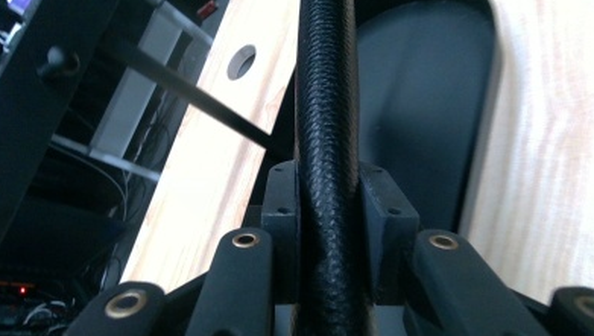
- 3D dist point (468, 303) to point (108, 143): 5 feet.
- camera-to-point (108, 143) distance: 5 feet.
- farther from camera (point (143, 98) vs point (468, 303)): Point (143, 98).
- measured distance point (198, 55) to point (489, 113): 5 feet.
